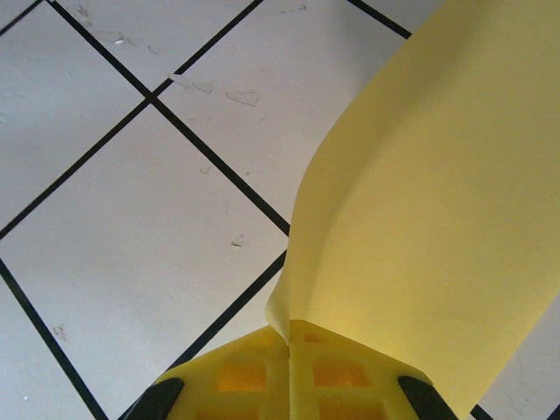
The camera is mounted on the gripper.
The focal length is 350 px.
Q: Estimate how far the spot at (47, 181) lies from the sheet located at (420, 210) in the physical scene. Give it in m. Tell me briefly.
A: 0.164 m or so.
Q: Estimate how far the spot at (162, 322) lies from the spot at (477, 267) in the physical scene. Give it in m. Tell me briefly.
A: 0.119 m or so.
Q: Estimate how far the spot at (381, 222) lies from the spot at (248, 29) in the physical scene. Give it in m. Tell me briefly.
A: 0.114 m or so.
